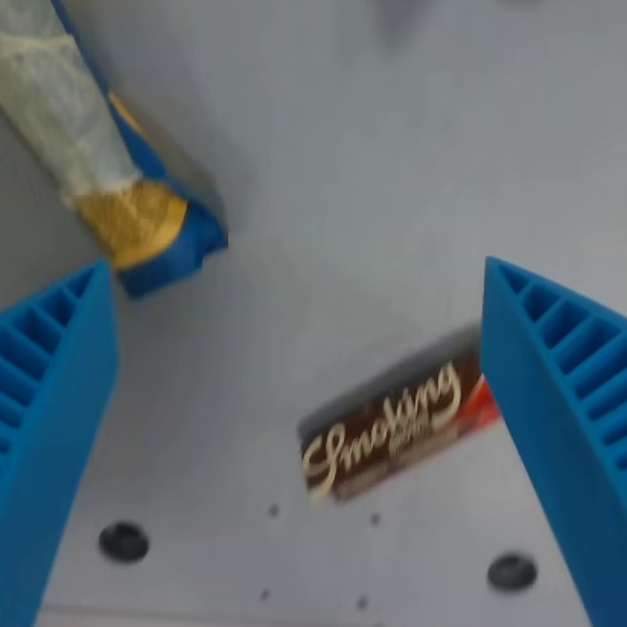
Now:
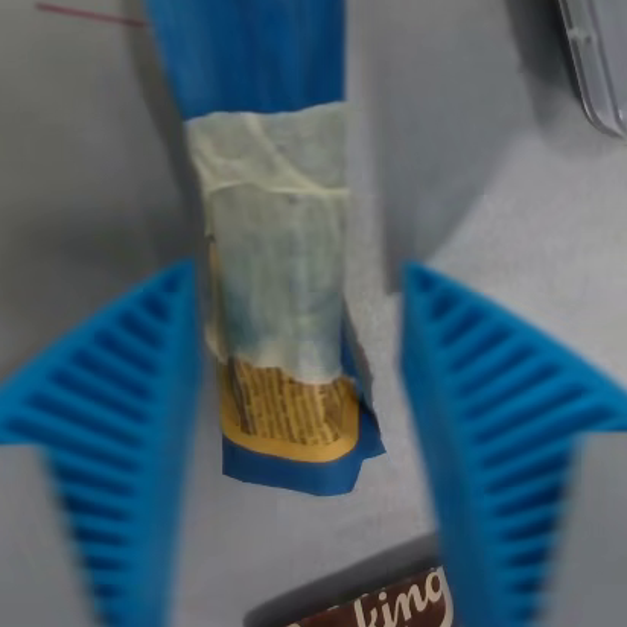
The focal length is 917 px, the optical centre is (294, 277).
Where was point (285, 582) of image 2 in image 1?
[326, 392]
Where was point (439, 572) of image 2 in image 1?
[448, 367]
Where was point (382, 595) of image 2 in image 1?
[405, 391]
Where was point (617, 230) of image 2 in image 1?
[556, 60]
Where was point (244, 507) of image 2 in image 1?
[285, 331]
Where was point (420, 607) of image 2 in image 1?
[434, 397]
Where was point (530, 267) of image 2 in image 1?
[490, 99]
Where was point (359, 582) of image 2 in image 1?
[386, 386]
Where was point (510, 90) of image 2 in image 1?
out of view
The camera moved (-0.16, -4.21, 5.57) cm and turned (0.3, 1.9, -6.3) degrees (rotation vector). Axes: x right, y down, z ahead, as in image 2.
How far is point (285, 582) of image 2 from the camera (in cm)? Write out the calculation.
Match in image 1: (326, 392)
Lens distortion: small
Corrected for the turn = (326, 392) rotated by (-0.3, -1.9, 6.3) degrees = (283, 398)
Disparity in y = 398 − 582 = -184 px
Pixels from centre = 398 − 277 = 121 px
Depth = (focal length × move down − pixels from centre × move ahead) ÷ disparity = (917 × (-4.21) − 121 × 5.57) ÷ (-184) = (-3860.57 − 673.97) ÷ (-184) = -4534.54 ÷ (-184) = 24.6 cm
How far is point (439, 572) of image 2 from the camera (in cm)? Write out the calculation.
Match in image 1: (448, 367)
Lens distortion: small
Corrected for the turn = (448, 367) rotated by (-0.3, -1.9, 6.3) degrees = (406, 386)
Disparity in y = 386 − 572 = -186 px
Pixels from centre = 386 − 277 = 109 px
Depth = (focal length × move down − pixels from centre × move ahead) ÷ disparity = (917 × (-4.21) − 109 × 5.57) ÷ (-186) = (-3860.57 − 607.13) ÷ (-186) = -4467.7 ÷ (-186) = 24.0 cm
